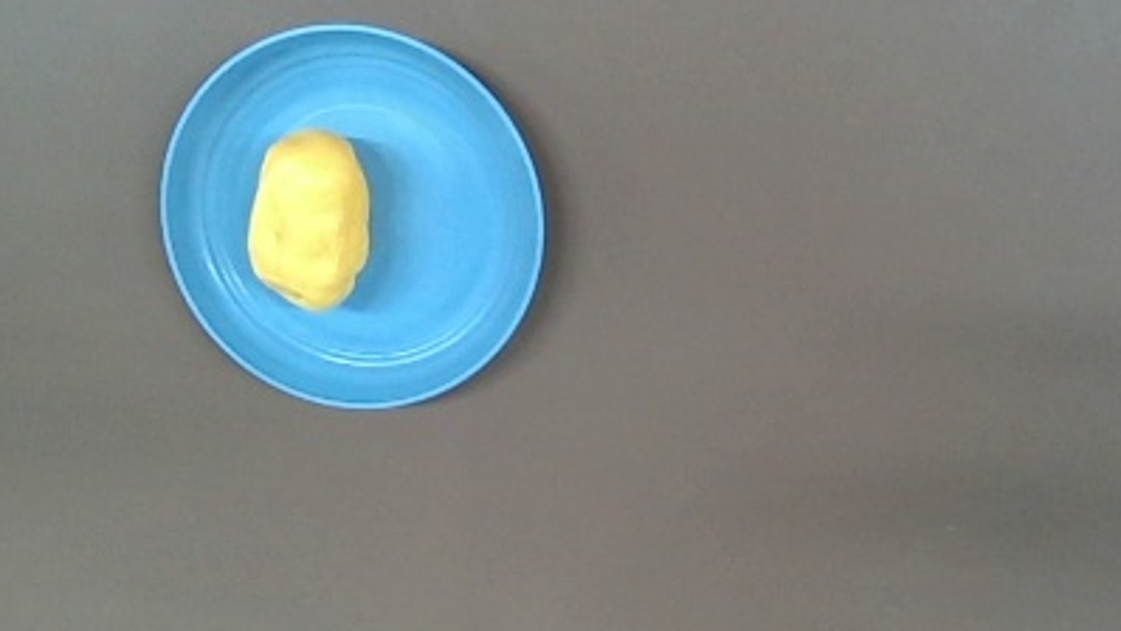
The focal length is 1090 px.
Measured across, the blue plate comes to 20.0cm.
